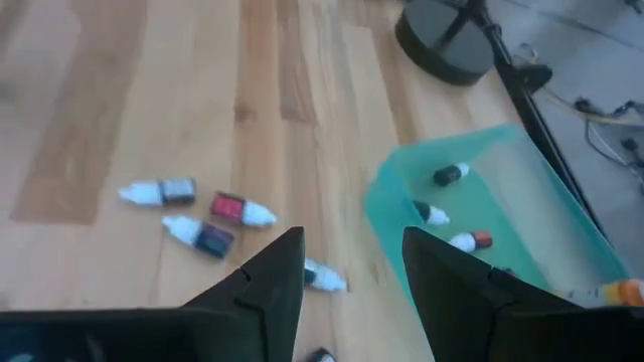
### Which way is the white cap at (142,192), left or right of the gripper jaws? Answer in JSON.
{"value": "left"}

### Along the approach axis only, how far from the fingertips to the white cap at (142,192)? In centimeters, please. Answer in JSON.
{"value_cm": 11.3}

